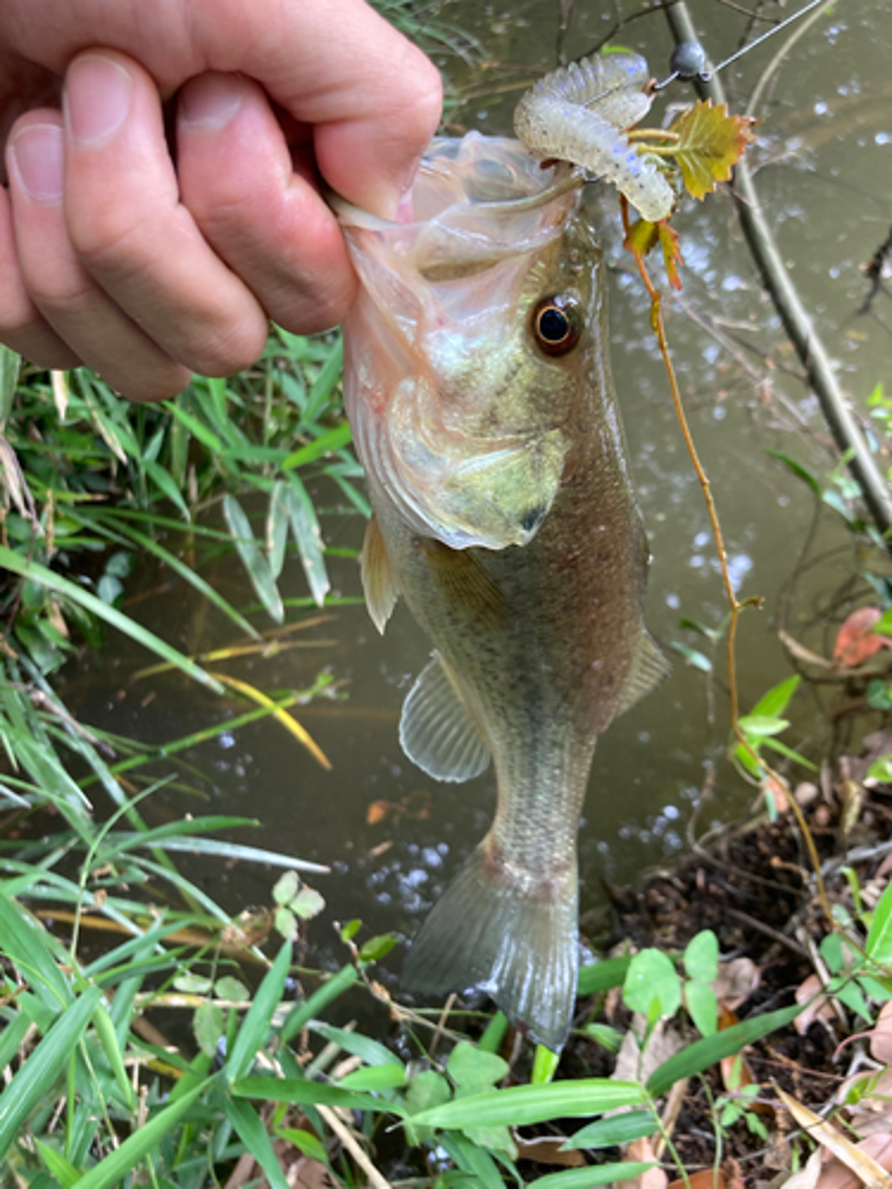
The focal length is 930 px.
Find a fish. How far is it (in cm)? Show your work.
Location: (503, 540)
Opposite edges: (474, 134), (538, 1040)
Size in pixels = sqrt((538 - 474)^2 + (1040 - 134)^2) = 908 px
Actual size: about 24.7 cm
Distance from the camera = focal length * actual size / size in pixels = 930 * 24.7 / 908 = 25.3 cm
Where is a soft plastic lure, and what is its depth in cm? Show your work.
Location: (595, 127)
Opposite edges: (550, 74), (669, 212)
Size in pixels = sqrt((669 - 550)^2 + (212 - 74)^2) = 182 px
Actual size: about 3.7 cm
Distance from the camera = focal length * actual size / size in pixels = 930 * 3.7 / 182 = 18.9 cm
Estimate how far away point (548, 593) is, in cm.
27.6
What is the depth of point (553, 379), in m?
0.236
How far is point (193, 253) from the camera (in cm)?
20.0
